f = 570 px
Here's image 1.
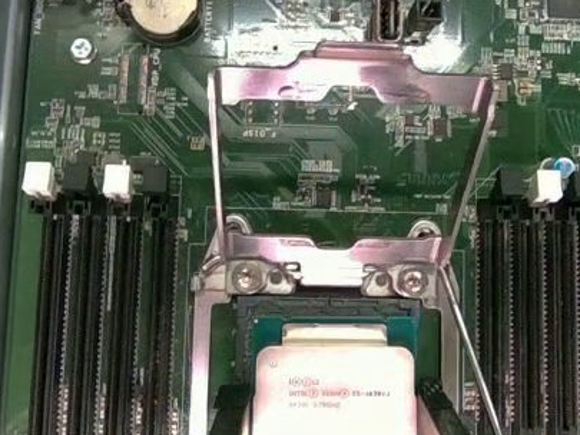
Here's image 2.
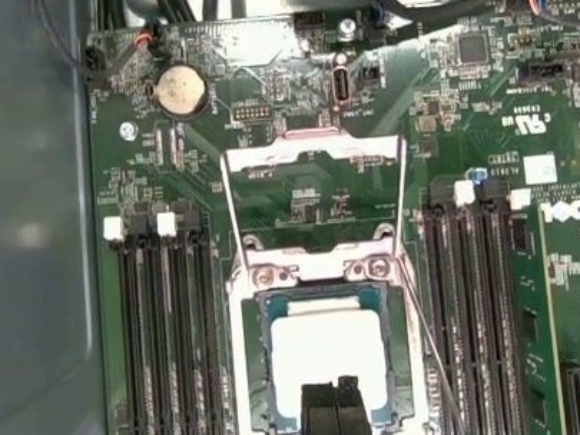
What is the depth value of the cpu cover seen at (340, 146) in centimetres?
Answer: 23 centimeters
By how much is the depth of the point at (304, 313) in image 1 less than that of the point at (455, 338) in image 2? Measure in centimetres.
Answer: 7 centimeters
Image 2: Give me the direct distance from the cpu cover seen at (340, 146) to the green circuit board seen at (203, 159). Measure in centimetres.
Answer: 6 centimeters
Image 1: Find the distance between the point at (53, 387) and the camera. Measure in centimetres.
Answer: 16 centimeters
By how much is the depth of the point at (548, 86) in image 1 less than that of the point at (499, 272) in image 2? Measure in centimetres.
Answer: 6 centimeters
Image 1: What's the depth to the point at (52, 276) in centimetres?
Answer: 16 centimeters
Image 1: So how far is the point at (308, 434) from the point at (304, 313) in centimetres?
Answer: 3 centimeters
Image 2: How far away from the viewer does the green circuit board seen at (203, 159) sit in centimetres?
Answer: 24 centimeters
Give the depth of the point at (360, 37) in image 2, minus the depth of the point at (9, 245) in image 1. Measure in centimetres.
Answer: 7 centimeters
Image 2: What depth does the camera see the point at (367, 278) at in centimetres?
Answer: 23 centimeters
